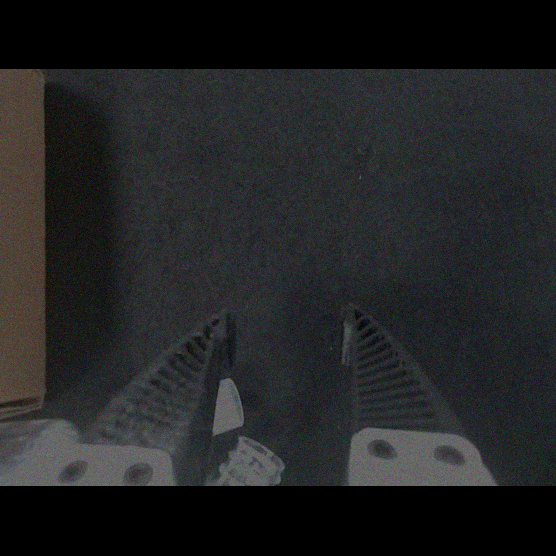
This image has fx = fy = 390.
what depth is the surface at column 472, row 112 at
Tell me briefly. About 19.6 cm from the camera.
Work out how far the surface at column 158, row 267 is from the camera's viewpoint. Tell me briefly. About 17.8 cm from the camera.
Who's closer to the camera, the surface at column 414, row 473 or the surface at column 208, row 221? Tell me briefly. The surface at column 414, row 473 is closer to the camera.
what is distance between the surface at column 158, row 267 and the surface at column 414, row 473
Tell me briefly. About 13.5 cm, straight-line.
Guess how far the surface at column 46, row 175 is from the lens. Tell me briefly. Maybe 18.7 cm.
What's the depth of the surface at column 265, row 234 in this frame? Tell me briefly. 18.1 cm from the camera.
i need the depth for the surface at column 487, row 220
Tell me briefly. Around 18.3 cm.
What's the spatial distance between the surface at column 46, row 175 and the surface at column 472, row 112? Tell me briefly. Around 20.8 cm, point to point.
